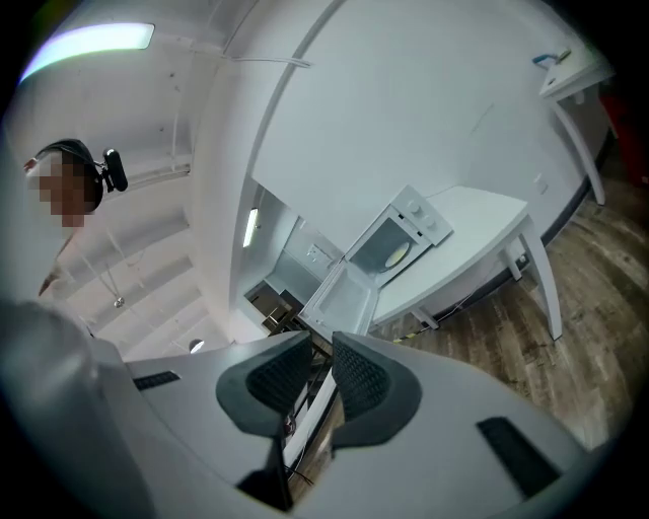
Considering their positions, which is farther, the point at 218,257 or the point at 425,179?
the point at 218,257

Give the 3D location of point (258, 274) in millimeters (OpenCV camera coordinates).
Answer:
(-2012, 460, 4645)

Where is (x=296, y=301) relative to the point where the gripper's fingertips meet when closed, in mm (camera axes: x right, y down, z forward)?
(-359, 556, 2067)

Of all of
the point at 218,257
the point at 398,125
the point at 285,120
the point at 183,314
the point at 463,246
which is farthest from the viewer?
the point at 183,314

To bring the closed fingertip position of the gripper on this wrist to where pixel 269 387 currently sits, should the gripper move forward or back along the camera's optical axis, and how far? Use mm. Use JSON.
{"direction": "back", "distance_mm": 40}

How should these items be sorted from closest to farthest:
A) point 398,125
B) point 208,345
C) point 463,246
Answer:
point 463,246
point 398,125
point 208,345

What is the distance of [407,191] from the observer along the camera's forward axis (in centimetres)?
49.6

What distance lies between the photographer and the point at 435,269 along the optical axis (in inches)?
18.41

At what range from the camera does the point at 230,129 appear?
3.545 feet

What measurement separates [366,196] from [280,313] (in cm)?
430.9

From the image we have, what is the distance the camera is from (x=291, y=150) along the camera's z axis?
1017 millimetres

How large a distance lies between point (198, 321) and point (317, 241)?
5248 mm

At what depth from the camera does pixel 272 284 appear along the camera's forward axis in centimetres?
488.3

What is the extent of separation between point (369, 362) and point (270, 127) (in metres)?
1.516

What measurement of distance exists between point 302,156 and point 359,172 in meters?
0.445

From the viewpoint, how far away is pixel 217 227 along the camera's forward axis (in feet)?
6.297

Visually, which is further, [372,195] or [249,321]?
[249,321]

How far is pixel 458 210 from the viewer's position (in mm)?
529

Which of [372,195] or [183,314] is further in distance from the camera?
[183,314]

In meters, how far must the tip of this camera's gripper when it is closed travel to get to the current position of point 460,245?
0.562

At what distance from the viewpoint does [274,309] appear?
448.3cm

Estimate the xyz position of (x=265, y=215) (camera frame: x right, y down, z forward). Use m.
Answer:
(-1.402, -1.098, 3.607)

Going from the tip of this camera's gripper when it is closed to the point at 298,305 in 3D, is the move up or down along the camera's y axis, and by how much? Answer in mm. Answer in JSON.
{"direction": "down", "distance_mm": 608}

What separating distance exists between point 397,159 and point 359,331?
3.106 ft

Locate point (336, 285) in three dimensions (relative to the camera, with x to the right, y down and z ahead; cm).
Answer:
(6.1, 10.9, 64.3)

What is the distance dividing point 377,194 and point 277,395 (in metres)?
1.058

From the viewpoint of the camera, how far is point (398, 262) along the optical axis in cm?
66.9
